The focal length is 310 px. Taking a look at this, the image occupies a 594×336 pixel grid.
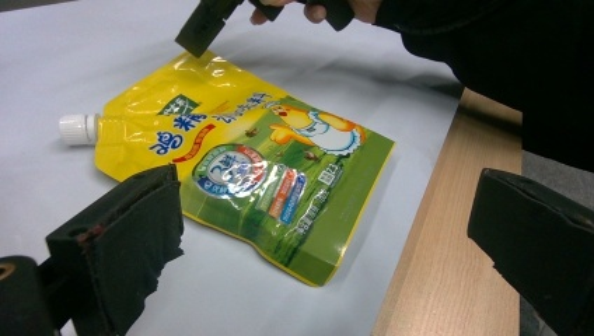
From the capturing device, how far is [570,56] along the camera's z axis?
23.8 cm

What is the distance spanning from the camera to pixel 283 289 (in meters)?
0.152

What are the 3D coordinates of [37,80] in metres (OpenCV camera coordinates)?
(-0.224, -0.076, 0.260)

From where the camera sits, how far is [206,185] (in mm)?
170

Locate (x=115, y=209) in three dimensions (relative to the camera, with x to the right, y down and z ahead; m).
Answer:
(-0.037, 0.008, 0.062)

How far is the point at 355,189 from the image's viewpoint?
0.180 m

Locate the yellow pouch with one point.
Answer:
[245,161]

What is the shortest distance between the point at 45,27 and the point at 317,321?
423 millimetres

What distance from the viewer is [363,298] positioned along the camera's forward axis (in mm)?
154

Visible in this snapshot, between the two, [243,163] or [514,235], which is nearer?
[514,235]

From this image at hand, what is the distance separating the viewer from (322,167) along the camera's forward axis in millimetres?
183

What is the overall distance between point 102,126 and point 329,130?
5.88 inches

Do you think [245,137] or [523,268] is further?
[245,137]

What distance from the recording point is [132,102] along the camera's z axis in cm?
22.3

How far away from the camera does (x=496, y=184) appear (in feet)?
0.262

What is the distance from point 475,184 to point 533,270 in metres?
0.213

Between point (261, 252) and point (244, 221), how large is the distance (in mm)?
19

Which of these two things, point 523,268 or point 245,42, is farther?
point 245,42
